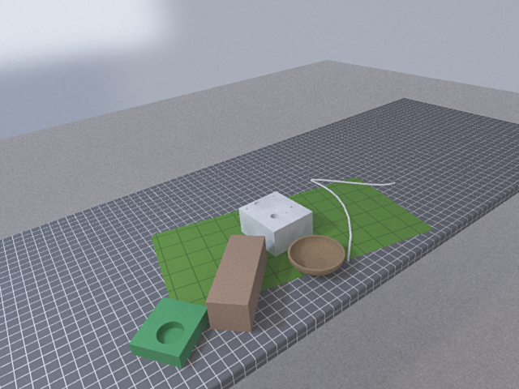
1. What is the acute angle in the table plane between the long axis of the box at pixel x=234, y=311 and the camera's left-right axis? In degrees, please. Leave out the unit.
81
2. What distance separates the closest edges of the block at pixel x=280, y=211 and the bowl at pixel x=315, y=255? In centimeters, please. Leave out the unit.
2
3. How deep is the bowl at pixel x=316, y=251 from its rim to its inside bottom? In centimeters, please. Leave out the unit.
3
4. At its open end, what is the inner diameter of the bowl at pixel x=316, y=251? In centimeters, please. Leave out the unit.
11
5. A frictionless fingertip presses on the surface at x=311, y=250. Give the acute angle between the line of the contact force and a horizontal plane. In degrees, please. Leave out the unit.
63
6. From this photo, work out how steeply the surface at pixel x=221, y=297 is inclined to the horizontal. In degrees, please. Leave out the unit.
0
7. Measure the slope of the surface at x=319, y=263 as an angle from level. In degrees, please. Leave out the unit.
0
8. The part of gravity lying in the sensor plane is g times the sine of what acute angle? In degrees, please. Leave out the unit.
60
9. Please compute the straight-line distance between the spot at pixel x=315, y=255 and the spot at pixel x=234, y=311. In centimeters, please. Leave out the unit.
25
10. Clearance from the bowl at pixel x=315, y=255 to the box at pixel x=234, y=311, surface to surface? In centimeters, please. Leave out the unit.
5
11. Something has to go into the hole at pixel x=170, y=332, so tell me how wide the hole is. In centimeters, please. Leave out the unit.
5
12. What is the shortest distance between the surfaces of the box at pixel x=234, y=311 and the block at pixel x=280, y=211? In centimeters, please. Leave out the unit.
2
